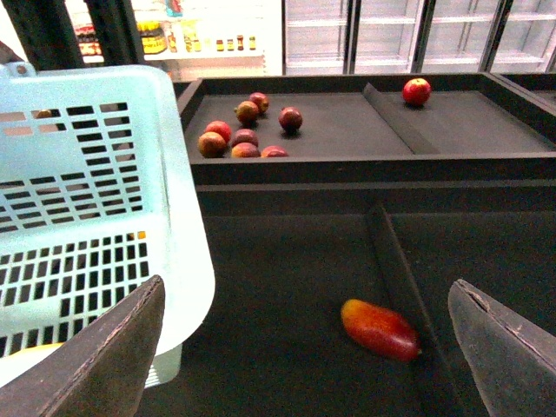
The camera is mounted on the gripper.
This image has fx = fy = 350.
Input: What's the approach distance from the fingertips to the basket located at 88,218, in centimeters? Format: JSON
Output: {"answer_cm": 28.8}
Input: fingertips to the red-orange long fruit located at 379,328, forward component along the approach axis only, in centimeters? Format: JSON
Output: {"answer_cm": 26.3}
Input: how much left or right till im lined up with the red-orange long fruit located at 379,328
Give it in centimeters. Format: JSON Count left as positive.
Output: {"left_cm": -13.3}
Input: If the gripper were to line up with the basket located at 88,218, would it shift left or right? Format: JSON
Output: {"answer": "left"}
